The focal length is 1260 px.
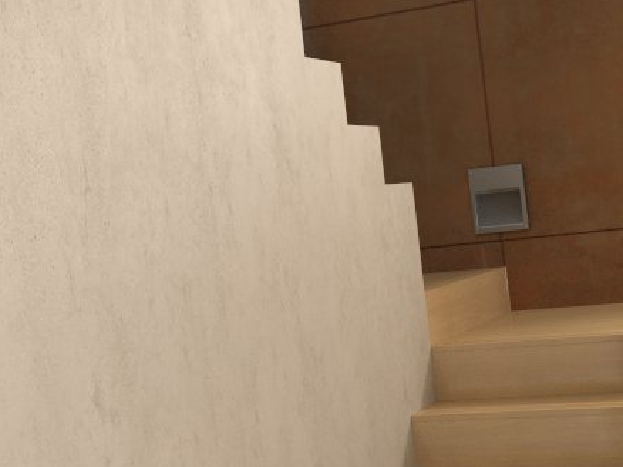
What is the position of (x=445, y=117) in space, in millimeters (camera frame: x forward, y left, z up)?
(5101, -545, 470)

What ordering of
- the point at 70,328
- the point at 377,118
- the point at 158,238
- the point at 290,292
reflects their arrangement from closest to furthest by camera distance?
1. the point at 70,328
2. the point at 158,238
3. the point at 290,292
4. the point at 377,118

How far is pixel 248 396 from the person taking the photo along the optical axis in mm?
2949

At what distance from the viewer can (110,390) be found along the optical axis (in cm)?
244

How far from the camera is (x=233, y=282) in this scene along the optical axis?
9.64 feet

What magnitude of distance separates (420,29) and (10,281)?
10.5ft

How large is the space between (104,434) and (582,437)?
5.77 ft

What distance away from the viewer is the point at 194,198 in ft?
9.21

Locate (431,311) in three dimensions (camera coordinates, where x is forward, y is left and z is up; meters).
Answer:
(4.17, -0.40, -0.26)

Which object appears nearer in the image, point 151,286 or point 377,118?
point 151,286

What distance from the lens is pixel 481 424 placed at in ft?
12.5

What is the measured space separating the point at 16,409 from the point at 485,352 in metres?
2.16

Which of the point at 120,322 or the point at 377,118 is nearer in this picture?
the point at 120,322

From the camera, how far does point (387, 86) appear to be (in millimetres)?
5197

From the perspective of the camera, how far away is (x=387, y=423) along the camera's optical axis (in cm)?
372

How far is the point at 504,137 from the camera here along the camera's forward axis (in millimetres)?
5005

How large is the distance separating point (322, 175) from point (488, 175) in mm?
1704

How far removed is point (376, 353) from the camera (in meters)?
3.69

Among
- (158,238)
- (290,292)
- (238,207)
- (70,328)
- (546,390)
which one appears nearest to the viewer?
(70,328)

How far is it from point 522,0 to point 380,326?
1.80 meters

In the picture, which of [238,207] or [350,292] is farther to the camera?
[350,292]

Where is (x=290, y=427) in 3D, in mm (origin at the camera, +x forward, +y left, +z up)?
(3135, 51, -482)

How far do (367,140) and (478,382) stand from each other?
890mm
